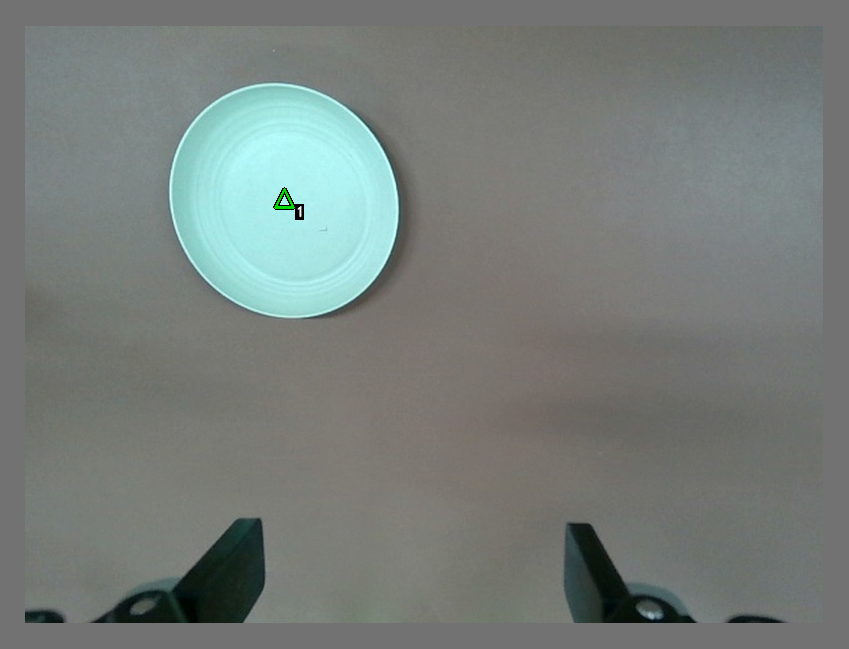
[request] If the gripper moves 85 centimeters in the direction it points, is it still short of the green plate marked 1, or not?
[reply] no
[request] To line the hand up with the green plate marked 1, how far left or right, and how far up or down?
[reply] 15.8 centimeters to the left and 16.8 centimeters up, roughly.
